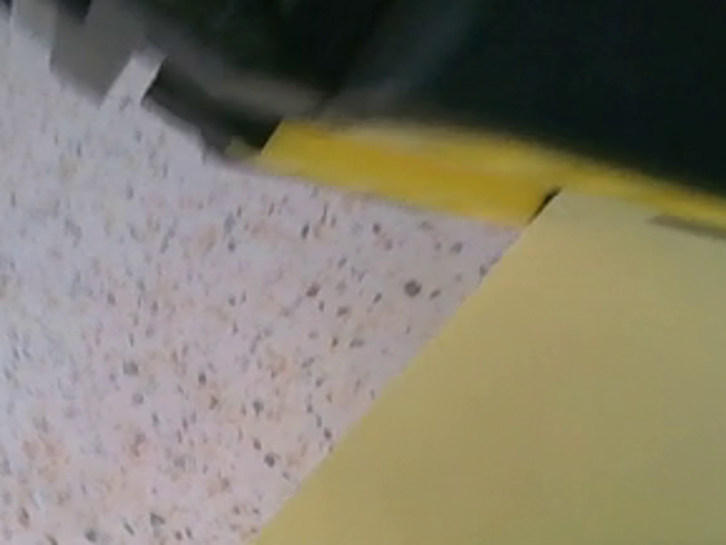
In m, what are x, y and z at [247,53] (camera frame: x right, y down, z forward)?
(-0.009, -0.017, 0.078)

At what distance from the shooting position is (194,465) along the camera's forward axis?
8.39 inches

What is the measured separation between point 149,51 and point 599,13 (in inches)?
1.51

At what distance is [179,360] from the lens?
22.5cm

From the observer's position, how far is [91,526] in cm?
21.7

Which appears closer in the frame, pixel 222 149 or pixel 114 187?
pixel 222 149

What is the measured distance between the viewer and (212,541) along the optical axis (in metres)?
0.205

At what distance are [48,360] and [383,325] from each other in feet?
0.295

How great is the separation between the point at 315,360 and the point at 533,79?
0.139 metres

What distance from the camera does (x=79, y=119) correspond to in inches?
10.60

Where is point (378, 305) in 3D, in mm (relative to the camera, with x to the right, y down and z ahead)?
(3, 7, 211)

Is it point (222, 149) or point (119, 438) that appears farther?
point (119, 438)

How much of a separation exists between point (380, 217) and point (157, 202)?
6.2cm

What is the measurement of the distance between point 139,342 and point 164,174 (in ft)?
0.148

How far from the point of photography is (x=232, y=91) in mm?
87

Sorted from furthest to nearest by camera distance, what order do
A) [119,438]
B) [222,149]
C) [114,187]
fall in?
[114,187] → [119,438] → [222,149]

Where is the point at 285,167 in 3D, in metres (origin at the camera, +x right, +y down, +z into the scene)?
(-0.011, -0.015, 0.141)

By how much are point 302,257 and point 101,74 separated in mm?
112

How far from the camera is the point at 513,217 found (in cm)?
14.8

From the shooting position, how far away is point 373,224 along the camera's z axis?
0.717 feet

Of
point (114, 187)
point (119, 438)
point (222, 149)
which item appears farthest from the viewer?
point (114, 187)

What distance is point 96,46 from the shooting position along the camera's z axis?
99mm
